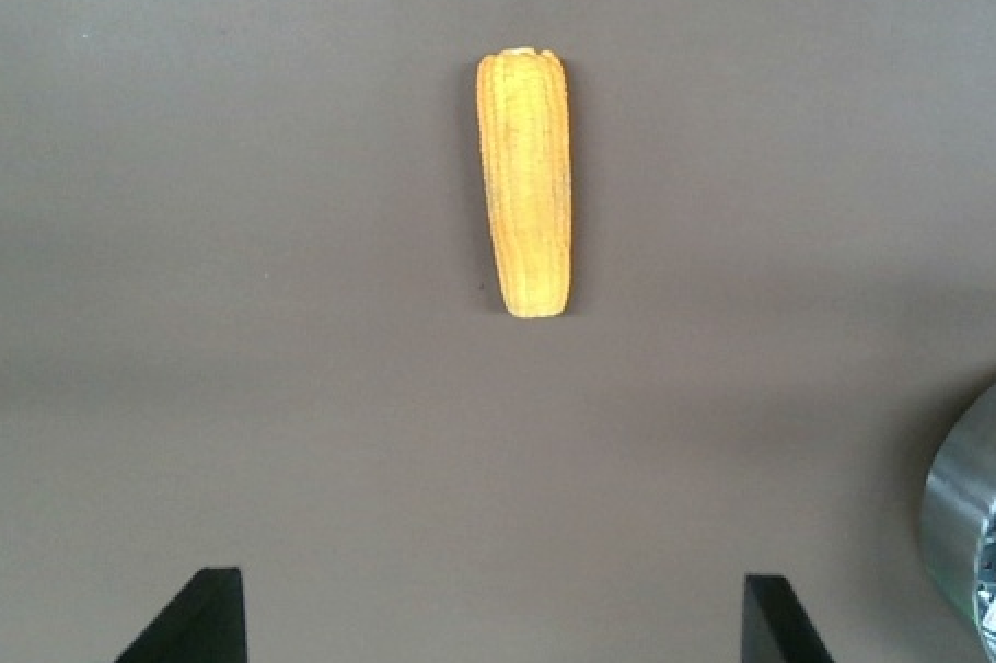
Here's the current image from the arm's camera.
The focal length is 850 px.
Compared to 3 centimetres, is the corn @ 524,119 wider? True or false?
True.
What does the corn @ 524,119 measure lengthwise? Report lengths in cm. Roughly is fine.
15 centimetres.
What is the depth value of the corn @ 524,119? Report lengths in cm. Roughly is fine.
46 centimetres.
